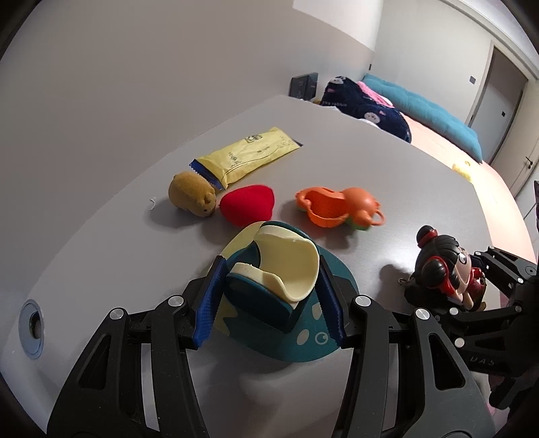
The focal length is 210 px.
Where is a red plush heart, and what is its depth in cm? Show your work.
Position in the image: (246, 206)
Edges: (222, 213), (274, 198)
Apparent span = √((274 − 222)² + (213 − 198)²) = 54 px
Physical span ≈ 4.5 cm
Distance = focal length × physical span / apparent span = 210 × 4.5 / 54 = 17.5 cm
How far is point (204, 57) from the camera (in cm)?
20.0
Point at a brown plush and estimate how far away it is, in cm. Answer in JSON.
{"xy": [189, 192], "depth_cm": 15.9}
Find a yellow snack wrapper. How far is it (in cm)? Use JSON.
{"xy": [227, 164], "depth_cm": 18.9}
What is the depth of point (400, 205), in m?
0.219
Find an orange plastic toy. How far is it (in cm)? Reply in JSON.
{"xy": [328, 209], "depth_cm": 18.0}
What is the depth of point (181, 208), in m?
0.174
